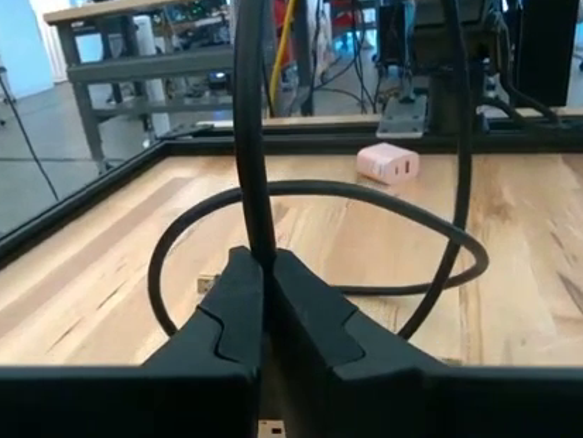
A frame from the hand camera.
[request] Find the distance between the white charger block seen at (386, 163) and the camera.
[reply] 0.416 m
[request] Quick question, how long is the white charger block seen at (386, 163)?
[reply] 0.057 m
